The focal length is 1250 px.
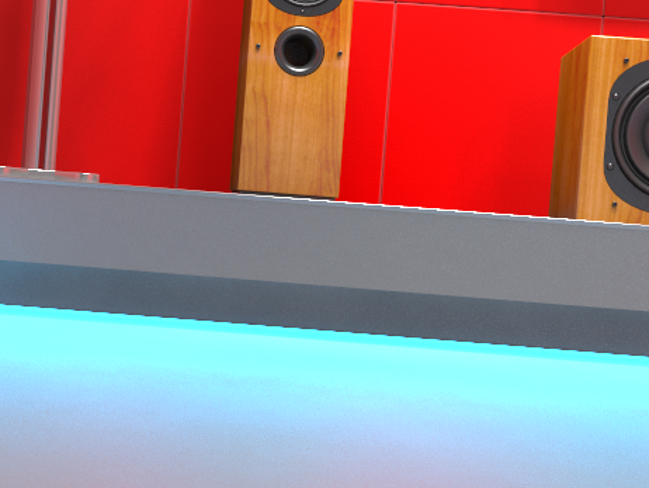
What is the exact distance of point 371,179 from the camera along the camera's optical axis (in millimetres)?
3027

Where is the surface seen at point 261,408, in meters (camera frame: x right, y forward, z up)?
(-0.07, 1.45, -0.19)

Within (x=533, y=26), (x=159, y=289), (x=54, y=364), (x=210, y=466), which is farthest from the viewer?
(x=533, y=26)

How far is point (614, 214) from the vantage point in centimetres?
241

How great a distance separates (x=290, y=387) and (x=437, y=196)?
1452 millimetres

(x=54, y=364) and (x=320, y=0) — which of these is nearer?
(x=54, y=364)

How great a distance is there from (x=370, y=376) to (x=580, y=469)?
61 cm

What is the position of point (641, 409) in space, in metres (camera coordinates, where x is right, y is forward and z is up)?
(0.43, 1.69, -0.22)

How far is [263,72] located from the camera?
2468 mm

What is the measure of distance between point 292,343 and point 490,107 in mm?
1088

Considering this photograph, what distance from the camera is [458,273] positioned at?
2.24 m

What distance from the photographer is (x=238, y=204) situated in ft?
7.37

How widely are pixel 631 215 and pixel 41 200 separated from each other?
111cm

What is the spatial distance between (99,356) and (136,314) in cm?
66

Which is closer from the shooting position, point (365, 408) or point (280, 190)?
point (365, 408)

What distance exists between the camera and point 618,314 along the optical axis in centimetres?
243

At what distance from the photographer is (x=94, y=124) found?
9.98 feet

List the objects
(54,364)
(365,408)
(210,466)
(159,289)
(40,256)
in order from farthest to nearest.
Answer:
(159,289)
(40,256)
(54,364)
(365,408)
(210,466)

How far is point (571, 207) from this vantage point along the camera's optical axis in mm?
2472

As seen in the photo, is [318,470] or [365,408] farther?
[365,408]

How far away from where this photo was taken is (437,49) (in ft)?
9.89

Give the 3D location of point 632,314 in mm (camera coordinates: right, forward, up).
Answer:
(599, 2434, -136)

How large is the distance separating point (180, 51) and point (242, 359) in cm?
133
